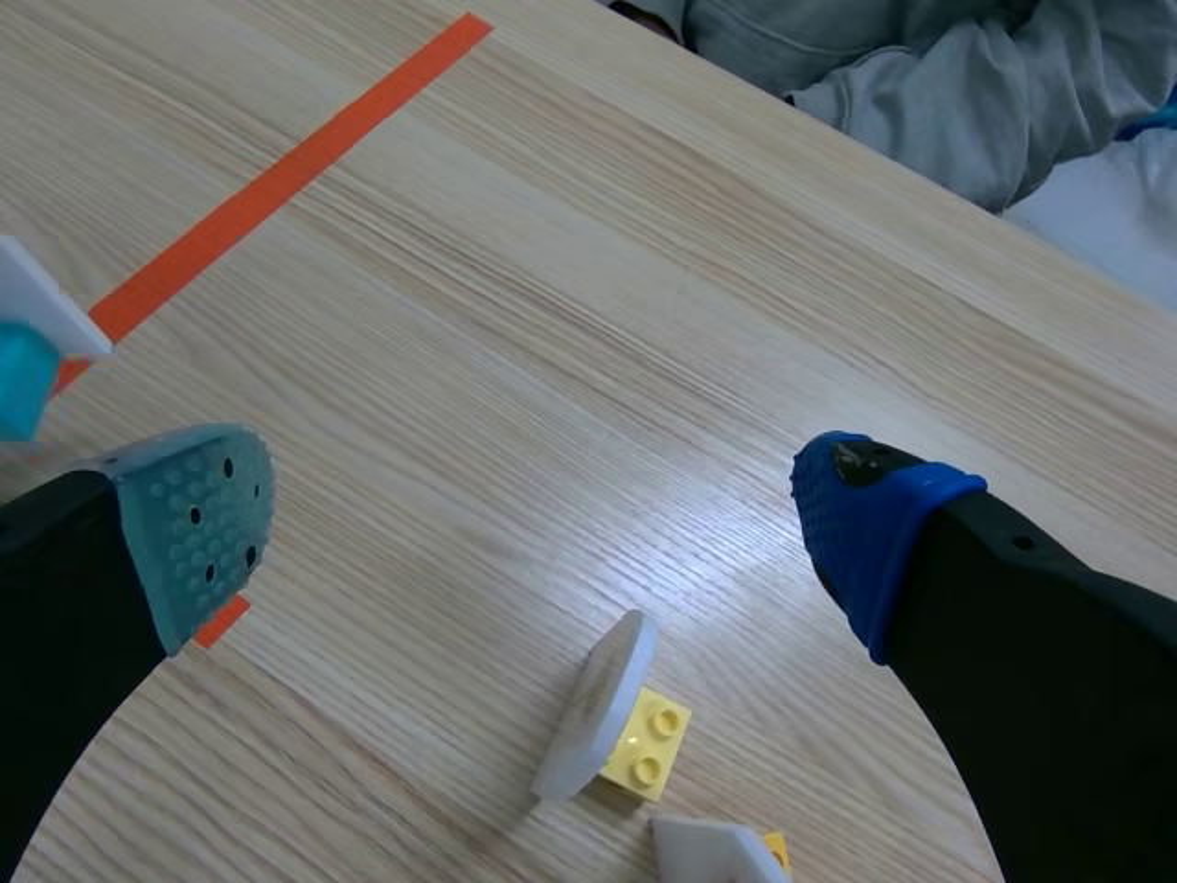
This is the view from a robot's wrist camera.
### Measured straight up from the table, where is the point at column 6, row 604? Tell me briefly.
It's 7.7 inches up.

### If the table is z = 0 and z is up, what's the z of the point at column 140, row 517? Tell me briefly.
Its height is 7.2 inches.

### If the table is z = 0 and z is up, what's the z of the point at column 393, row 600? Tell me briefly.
Its height is 0.0 inches.

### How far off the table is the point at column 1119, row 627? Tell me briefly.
Its height is 8.6 inches.

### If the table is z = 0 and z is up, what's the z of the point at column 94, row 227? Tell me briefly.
Its height is 0.0 inches.

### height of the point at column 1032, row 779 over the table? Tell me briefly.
It's 7.9 inches up.

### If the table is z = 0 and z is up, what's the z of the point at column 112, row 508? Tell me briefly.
Its height is 7.4 inches.

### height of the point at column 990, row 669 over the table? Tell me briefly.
It's 7.9 inches up.

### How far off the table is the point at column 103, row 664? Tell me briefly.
It's 7.0 inches up.

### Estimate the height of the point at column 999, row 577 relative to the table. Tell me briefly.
It's 8.1 inches up.

